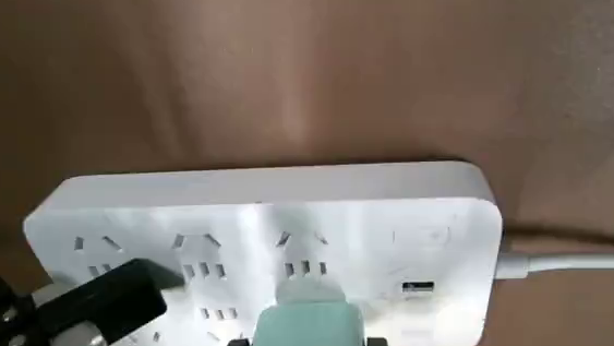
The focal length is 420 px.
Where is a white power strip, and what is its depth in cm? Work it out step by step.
Pixel: (395, 238)
Endpoints: (45, 267), (496, 256)
Size in the image = sqrt((496 - 45)^2 + (267 - 256)^2) = 451 px
Real size ≈ 17.9 cm
Depth = focal length * real size / size in the image = 420 * 17.9 / 451 = 16.7 cm
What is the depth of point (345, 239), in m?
0.16
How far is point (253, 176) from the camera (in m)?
0.16
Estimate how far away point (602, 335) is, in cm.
22.3
